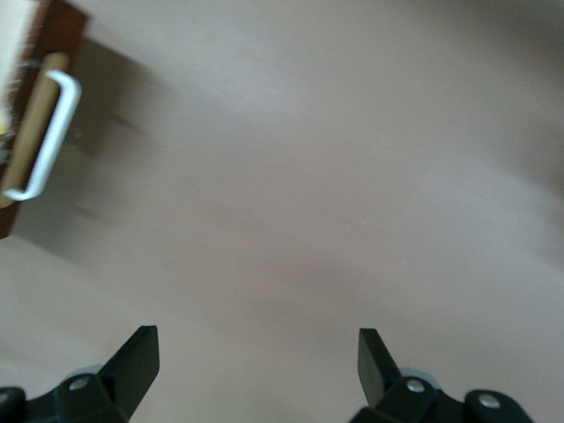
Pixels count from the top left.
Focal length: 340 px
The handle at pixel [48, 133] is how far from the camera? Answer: around 42.7 centimeters
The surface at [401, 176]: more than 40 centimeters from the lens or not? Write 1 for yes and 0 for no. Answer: 1
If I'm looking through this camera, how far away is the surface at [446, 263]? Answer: around 56.9 centimeters
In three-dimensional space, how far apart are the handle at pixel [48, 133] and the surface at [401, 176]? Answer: around 50.4 centimeters
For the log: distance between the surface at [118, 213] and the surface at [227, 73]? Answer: around 29.7 centimeters
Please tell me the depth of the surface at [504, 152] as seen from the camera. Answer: around 53.7 centimeters
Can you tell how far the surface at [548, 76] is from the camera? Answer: around 51.7 centimeters
